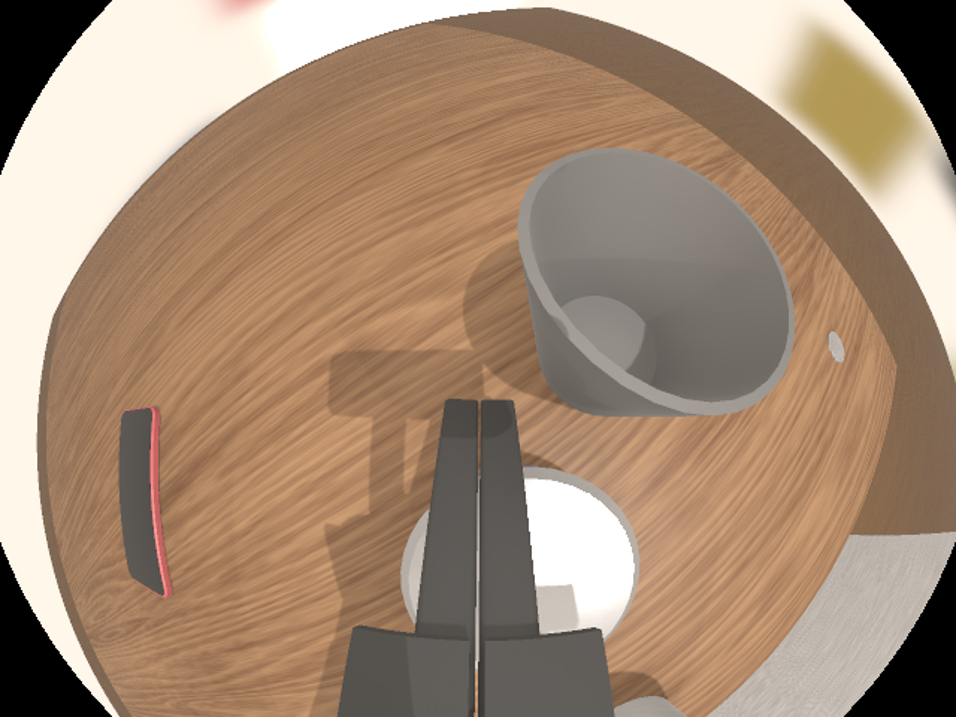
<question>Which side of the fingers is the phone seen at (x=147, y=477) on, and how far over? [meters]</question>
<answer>left: 0.235 meters</answer>
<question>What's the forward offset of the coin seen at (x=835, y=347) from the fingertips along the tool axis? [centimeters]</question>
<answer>3.3 centimeters</answer>
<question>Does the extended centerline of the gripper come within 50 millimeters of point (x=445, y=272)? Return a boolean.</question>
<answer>true</answer>
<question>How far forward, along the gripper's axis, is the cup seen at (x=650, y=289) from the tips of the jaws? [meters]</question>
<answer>0.043 meters</answer>
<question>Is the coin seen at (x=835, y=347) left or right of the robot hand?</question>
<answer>right</answer>
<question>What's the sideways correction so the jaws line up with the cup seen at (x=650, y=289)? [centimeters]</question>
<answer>right: 8.0 centimeters</answer>
